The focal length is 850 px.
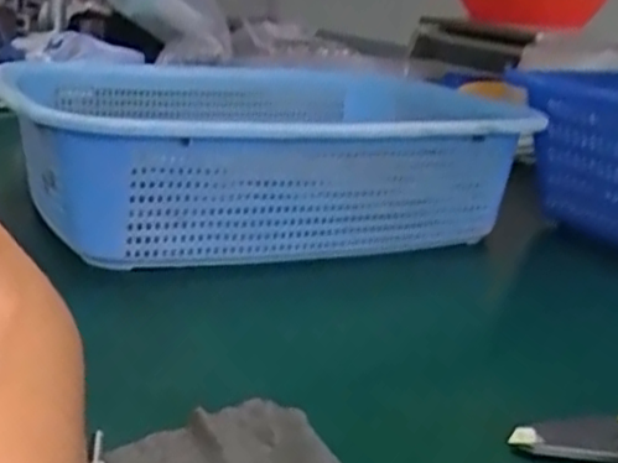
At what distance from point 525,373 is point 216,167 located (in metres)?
0.226

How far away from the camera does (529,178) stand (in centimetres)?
62.5

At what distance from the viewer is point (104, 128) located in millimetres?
416

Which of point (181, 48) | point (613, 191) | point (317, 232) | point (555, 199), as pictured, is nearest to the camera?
point (317, 232)

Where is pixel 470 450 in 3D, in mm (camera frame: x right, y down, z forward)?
(98, 133, 518)

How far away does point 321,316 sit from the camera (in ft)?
1.884

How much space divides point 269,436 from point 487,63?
25.60 inches

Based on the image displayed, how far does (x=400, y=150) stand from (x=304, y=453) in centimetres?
23.3

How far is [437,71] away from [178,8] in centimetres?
38.3

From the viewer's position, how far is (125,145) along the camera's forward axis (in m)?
0.419

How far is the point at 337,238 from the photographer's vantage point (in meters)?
0.510

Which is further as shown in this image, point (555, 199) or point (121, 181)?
point (555, 199)

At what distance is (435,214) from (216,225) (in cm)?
15.0

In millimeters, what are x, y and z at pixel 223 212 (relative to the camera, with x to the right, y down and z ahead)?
(-47, -11, 466)

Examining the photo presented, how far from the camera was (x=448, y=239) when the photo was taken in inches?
21.85

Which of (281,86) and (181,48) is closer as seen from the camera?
(281,86)

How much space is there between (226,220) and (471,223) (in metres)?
0.174

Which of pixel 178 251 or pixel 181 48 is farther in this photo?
pixel 181 48

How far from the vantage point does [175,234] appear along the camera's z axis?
0.460 metres

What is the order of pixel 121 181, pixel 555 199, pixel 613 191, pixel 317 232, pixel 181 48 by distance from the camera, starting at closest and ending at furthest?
1. pixel 121 181
2. pixel 317 232
3. pixel 613 191
4. pixel 555 199
5. pixel 181 48

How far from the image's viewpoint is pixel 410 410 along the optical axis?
0.540 meters

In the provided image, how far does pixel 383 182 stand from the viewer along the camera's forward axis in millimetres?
499

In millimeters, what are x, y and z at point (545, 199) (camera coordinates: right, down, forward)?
(171, -23, 621)
